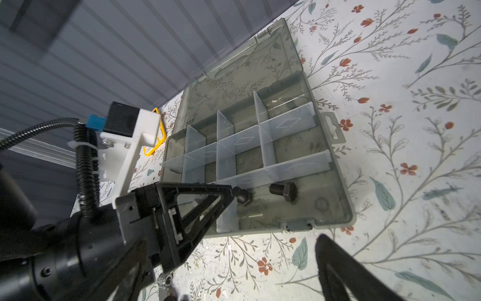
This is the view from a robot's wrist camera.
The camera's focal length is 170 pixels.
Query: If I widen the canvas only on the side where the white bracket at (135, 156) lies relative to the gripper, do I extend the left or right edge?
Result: left
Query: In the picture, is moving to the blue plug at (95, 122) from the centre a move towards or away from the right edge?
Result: away from
